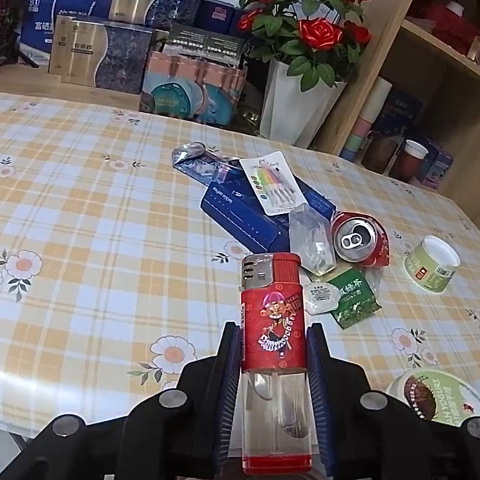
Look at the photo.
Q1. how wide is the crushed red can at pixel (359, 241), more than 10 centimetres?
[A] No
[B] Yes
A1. A

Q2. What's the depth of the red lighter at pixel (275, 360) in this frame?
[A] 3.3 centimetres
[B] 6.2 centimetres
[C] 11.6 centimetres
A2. C

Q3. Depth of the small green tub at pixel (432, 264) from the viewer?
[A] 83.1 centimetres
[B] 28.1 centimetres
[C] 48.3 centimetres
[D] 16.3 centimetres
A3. C

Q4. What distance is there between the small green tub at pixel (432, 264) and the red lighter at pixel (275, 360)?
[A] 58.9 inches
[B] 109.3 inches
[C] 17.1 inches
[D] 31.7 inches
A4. C

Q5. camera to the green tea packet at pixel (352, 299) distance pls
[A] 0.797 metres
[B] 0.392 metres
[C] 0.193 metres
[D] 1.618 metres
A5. B

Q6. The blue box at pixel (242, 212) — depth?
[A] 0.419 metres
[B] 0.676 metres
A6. A

